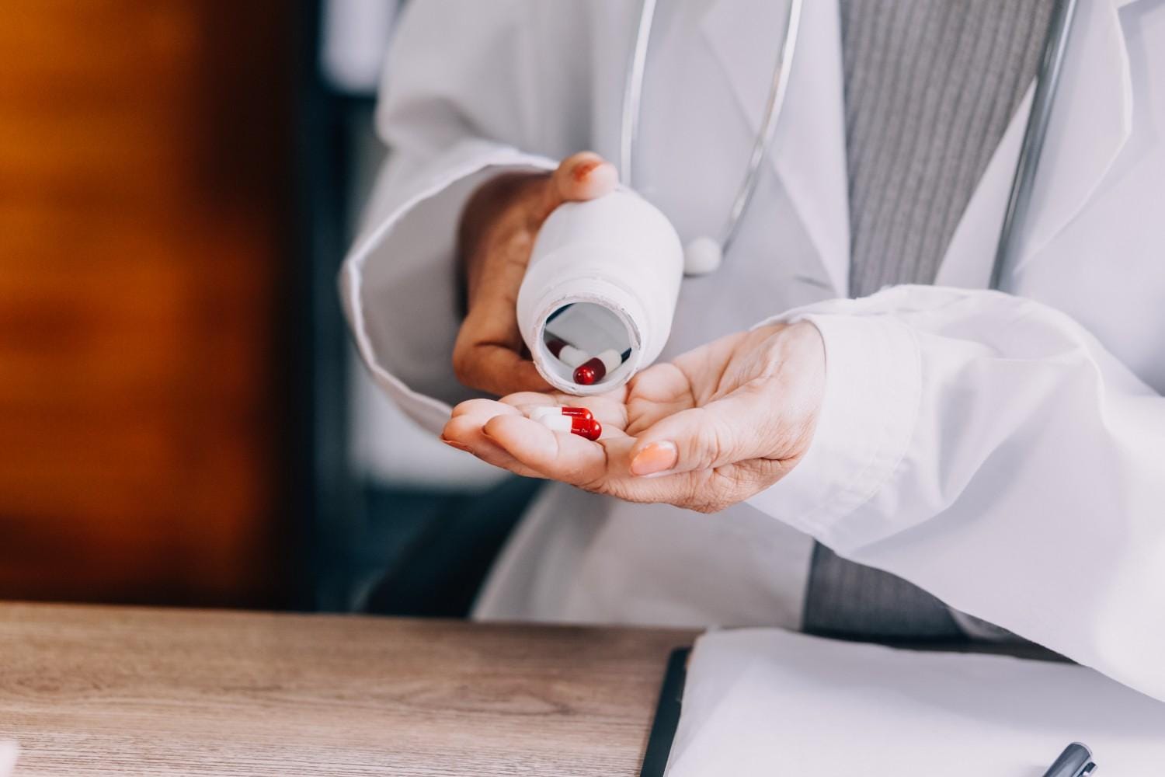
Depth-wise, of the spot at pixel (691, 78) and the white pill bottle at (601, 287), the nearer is the white pill bottle at (601, 287).
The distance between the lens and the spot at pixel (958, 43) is 61.1 centimeters.
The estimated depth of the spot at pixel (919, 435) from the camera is 52.4 centimeters.
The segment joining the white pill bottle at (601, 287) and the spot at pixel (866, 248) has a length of 19.9 centimeters.
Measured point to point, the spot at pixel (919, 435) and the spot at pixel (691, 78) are 23.0 centimeters apart.
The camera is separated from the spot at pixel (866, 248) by 62.4 centimeters.
